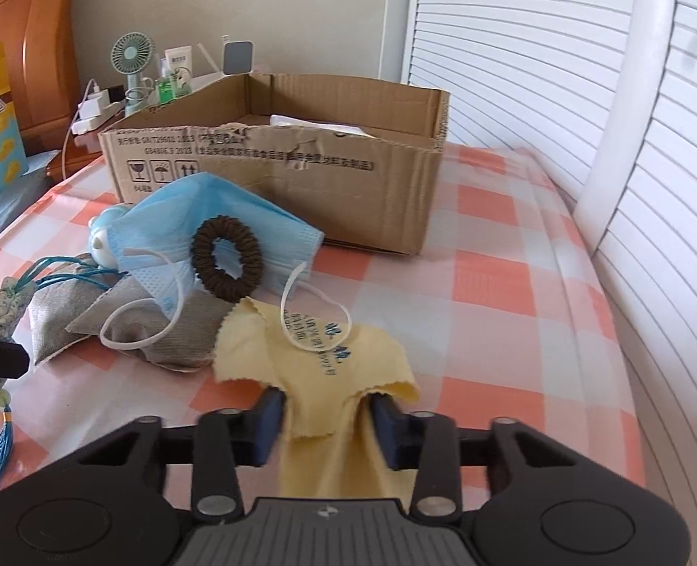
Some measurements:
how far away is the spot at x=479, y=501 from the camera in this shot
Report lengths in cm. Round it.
About 12 cm.

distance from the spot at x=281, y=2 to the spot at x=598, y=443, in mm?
About 1050 mm.

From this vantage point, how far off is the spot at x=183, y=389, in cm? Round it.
About 16 cm.

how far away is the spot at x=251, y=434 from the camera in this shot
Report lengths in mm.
About 85 mm.

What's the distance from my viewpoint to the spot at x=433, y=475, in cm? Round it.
About 7 cm.

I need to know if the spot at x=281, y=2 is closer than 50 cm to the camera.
Nope.

